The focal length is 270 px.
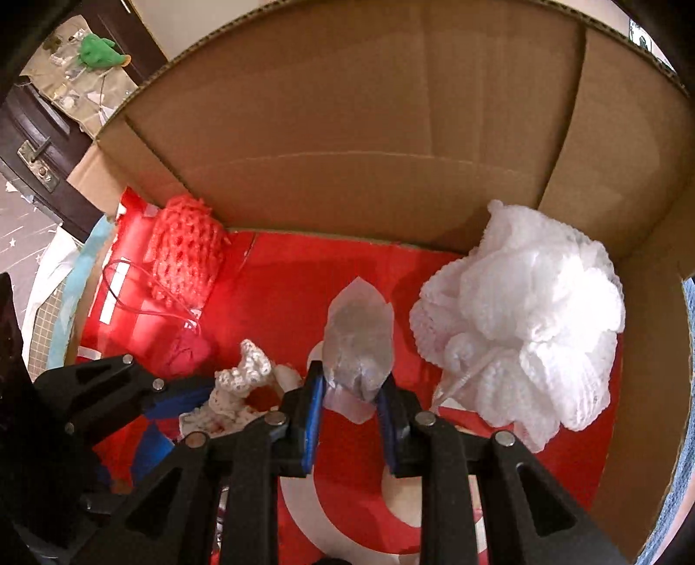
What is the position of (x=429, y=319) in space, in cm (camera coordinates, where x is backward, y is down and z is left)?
(-10.7, 0.7, -3.4)

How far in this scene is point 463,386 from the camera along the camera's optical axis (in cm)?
9.4

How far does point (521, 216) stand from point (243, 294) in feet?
0.527

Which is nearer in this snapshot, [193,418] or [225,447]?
[225,447]

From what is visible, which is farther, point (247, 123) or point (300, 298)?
point (300, 298)

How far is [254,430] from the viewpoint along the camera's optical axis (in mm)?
70

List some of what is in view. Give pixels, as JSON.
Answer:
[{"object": "clear crinkly plastic wrapper", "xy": [359, 343]}]

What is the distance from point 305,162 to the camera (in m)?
0.107

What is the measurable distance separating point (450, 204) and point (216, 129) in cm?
11.3

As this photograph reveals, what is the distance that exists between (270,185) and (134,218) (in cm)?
14.4

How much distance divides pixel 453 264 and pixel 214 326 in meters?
0.150

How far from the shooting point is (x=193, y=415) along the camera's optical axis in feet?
0.372

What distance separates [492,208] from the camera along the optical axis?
91mm

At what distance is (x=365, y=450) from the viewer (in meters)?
0.118

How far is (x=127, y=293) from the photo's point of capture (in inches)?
6.53

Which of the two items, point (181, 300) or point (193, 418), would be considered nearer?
point (193, 418)

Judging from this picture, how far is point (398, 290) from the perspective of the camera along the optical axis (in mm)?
144

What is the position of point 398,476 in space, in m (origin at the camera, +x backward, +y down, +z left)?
(-0.065, 0.051, -0.015)
